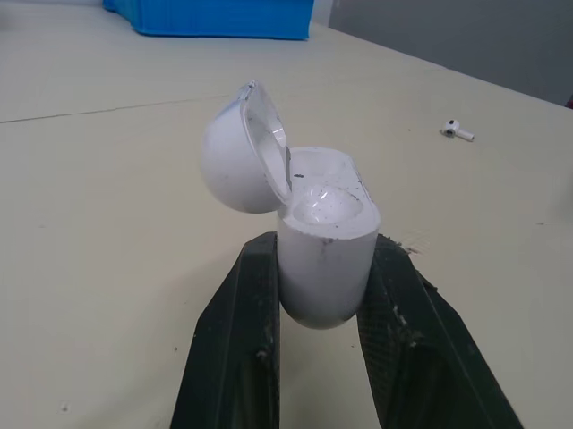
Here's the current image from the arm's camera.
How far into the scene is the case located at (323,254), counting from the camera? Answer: Close to 6.6 centimeters.
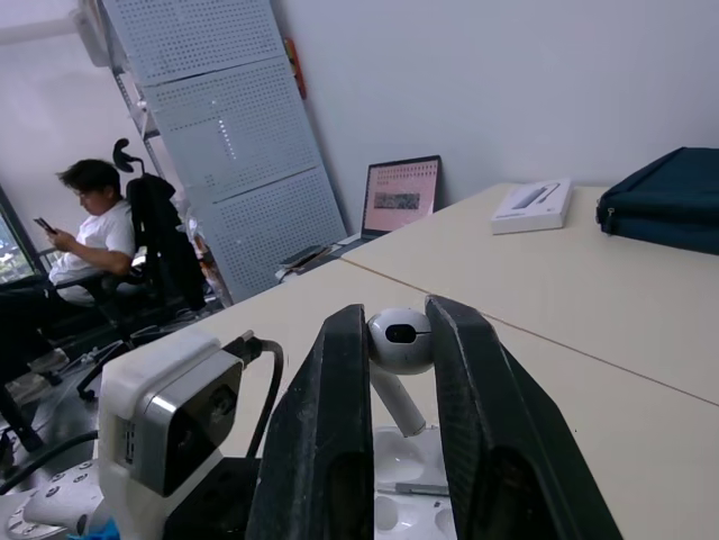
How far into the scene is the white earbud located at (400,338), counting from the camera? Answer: Close to 9.8 centimeters.
